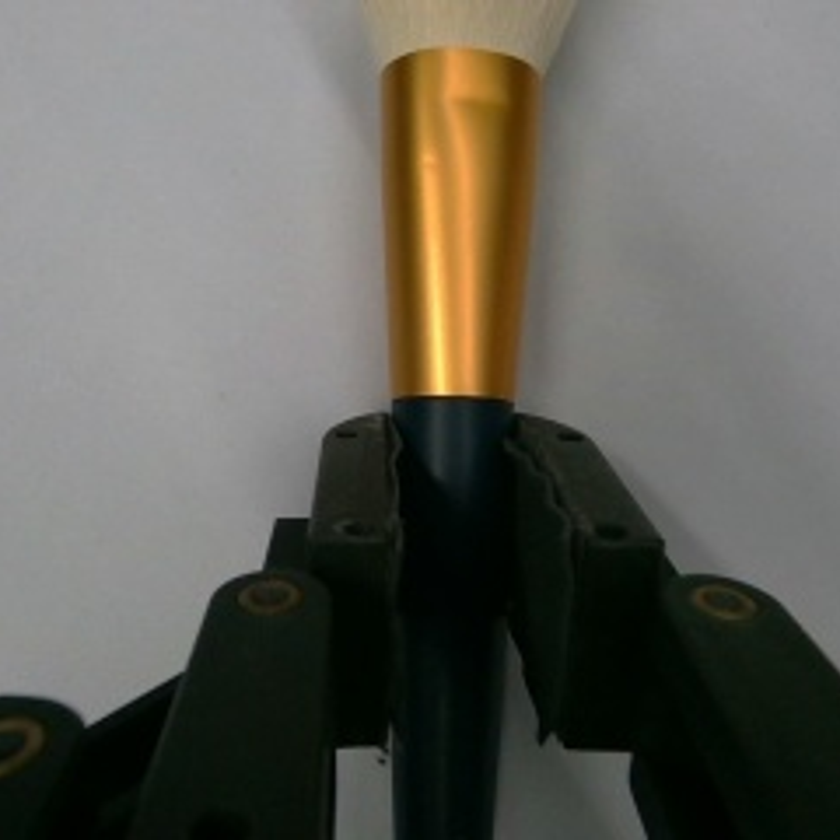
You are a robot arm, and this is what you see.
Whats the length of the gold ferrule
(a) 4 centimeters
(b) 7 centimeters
(a)

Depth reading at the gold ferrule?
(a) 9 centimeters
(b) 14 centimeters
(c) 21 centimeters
(a)

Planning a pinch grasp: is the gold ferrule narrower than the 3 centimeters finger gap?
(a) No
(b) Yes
(b)

